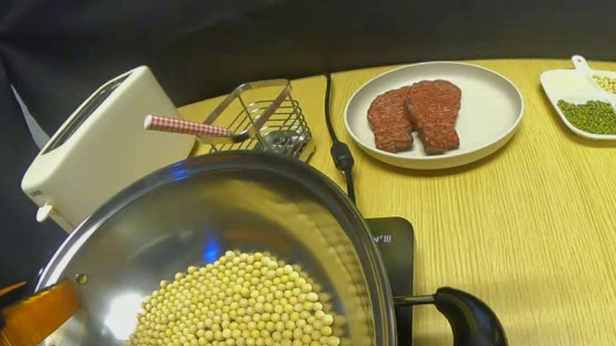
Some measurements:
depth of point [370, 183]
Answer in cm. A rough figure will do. 36 cm
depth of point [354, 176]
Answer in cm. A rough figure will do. 37 cm
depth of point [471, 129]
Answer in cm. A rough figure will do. 36 cm
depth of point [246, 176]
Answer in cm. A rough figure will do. 21 cm
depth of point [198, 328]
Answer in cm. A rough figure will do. 20 cm
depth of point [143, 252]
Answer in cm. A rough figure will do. 24 cm
